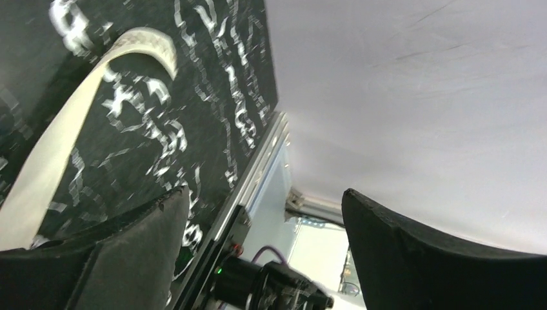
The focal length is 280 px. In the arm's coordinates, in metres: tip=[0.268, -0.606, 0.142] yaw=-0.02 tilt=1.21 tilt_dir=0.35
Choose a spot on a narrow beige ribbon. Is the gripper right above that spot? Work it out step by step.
Narrow beige ribbon: pixel (23, 210)
Where the gripper would land: (106, 151)
Error right in the image ≈ -0.055 m
Error up in the image ≈ -0.007 m
Image right, in the arm's axes = (cos(yaw), sin(yaw)) = (cos(-0.02), sin(-0.02)) = (1.000, -0.020)
Image up, in the arm's axes = (-sin(yaw), cos(yaw)) = (0.020, 1.000)
Move = error right × image right + error up × image up = -0.055 × (1.000, -0.020) + (-0.007) × (0.020, 1.000) = (-0.055, -0.006) m
Goal = tip + move = (0.268, -0.606) + (-0.055, -0.006) = (0.213, -0.612) m
Length of the move = √((-0.055)² + (-0.006)²) = 0.055 m
Lined up (within 0.02 m)? 0.055 ≥ 0.02, so no
